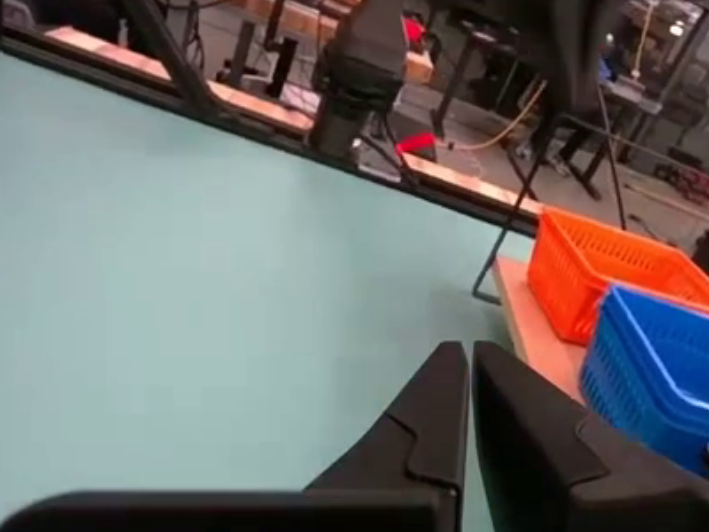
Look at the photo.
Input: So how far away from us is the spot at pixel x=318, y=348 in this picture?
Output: 38.8 cm
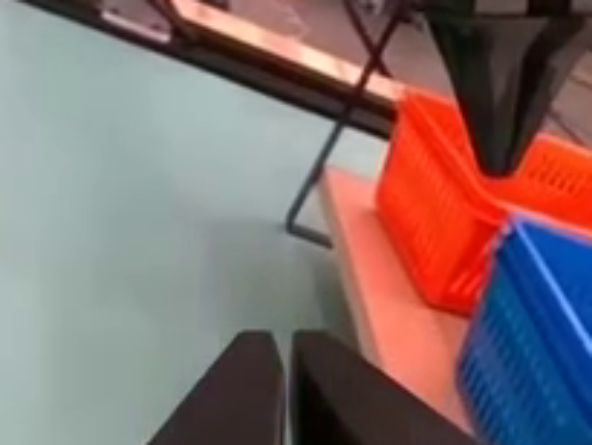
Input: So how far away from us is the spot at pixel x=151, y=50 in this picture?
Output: 65.2 cm
